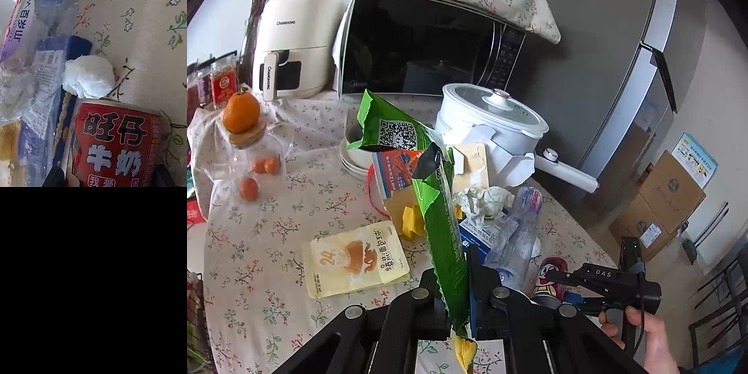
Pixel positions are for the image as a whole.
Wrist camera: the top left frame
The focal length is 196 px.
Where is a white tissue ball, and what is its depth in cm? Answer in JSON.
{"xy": [88, 79], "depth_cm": 14.8}
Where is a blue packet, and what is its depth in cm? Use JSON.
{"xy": [78, 47], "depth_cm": 18.6}
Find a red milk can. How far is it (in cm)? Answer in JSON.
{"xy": [111, 177], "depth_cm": 9.2}
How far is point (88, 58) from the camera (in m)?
0.148
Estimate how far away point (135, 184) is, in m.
0.095
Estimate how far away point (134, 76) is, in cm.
14.6
